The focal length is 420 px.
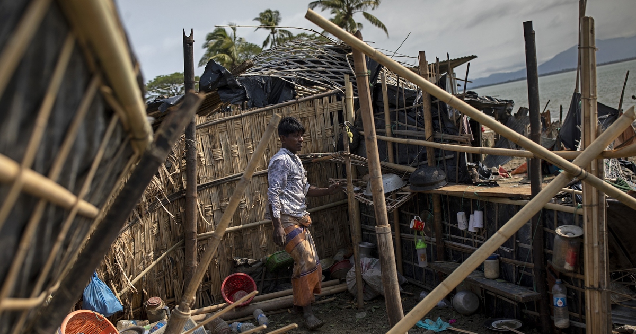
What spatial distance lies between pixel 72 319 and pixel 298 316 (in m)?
2.39

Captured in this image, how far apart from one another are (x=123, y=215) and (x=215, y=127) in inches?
172

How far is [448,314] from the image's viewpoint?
484 cm

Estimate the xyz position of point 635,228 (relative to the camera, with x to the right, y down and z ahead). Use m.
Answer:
(2.69, 0.52, 3.59)

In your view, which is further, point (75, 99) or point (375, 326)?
point (375, 326)

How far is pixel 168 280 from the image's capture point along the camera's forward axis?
538cm

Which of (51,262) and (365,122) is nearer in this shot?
(51,262)

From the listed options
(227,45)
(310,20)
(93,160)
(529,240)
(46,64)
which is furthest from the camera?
(227,45)

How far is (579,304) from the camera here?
12.6 feet

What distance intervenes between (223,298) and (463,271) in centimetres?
400

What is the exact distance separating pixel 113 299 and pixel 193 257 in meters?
0.99

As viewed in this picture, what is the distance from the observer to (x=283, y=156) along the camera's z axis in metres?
4.48

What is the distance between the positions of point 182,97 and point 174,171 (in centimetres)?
94

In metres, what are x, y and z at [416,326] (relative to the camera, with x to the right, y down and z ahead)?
(1.08, 1.75, 4.63)

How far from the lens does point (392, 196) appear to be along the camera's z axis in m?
5.48

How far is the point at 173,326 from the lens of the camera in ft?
8.30

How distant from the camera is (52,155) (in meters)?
1.03

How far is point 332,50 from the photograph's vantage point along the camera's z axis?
8602 mm

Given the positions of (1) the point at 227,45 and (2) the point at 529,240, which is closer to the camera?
(2) the point at 529,240

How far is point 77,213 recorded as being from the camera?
4.10ft

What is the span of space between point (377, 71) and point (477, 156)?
2.53 m

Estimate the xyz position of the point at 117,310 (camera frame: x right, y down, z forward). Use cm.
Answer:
(-212, 152, 448)

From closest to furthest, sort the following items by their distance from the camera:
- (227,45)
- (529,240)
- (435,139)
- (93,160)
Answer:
1. (93,160)
2. (529,240)
3. (435,139)
4. (227,45)
